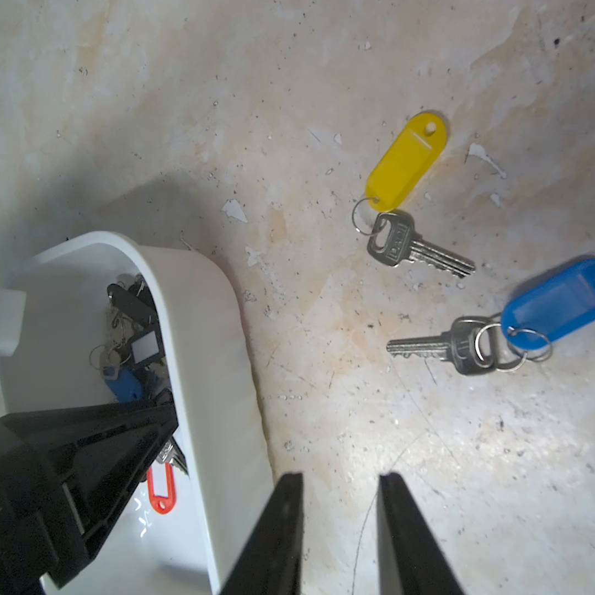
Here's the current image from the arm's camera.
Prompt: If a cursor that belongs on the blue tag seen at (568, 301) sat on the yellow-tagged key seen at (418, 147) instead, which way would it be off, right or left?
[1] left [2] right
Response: [1]

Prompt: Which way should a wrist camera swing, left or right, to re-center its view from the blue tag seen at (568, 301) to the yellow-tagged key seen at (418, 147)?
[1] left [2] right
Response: [1]

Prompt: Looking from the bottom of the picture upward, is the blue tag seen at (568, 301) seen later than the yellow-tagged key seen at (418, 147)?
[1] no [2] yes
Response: [1]

